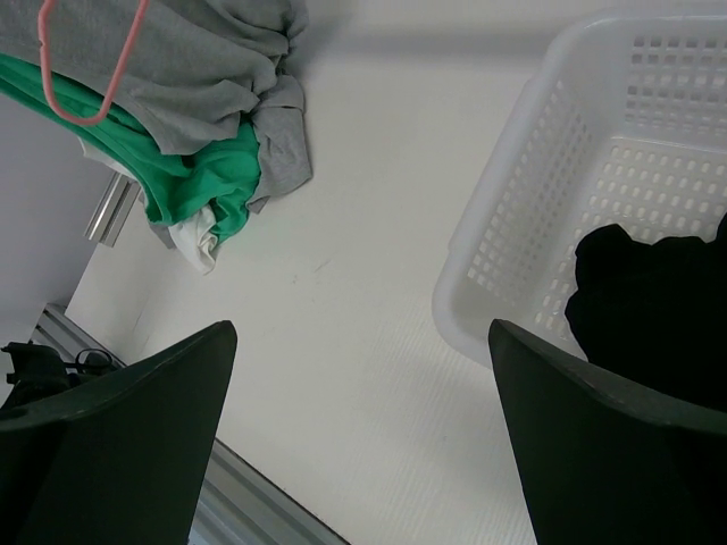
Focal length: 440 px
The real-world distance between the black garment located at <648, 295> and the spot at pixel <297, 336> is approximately 13.4 inches.
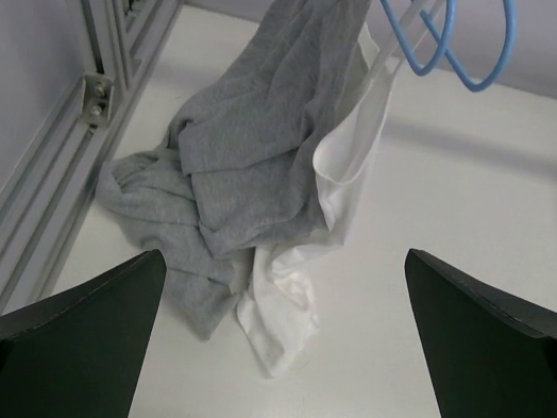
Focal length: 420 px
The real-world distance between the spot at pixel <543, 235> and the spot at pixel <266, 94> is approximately 16.9 inches.
